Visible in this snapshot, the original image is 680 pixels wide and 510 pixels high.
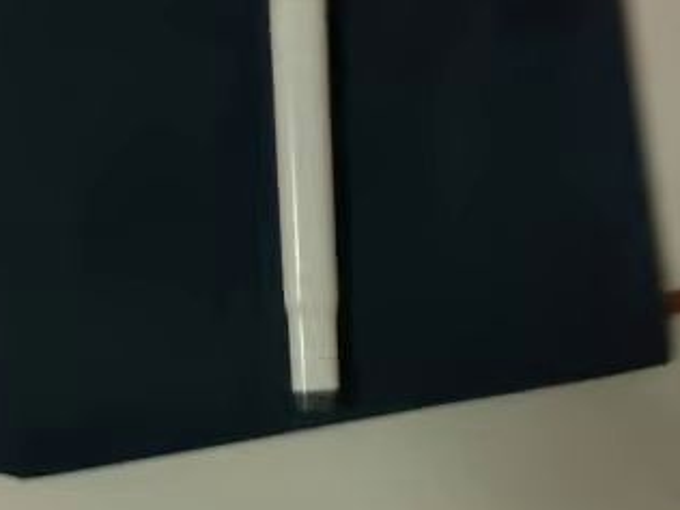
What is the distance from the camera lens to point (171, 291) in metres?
0.38

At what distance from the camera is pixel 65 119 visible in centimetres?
37.7

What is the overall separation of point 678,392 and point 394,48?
0.433 feet

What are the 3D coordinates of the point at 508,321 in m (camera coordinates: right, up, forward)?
(0.050, -0.020, 0.390)

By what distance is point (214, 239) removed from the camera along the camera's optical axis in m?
0.38

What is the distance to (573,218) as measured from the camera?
391 millimetres

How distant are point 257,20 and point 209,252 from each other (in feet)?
0.23

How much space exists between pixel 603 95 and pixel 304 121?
0.09 m

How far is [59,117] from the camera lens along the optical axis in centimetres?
37.7

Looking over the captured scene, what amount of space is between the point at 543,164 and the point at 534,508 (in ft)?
0.34

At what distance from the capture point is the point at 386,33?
15.20 inches

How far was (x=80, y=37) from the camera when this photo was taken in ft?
1.24

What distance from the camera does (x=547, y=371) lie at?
39.2 cm

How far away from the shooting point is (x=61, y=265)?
0.38m

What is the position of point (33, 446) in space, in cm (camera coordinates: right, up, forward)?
(-9.0, -5.6, 37.7)

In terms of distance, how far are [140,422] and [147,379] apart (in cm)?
1.3

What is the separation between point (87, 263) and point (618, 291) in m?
0.16

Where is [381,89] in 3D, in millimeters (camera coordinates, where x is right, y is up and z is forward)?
(12, 48, 386)
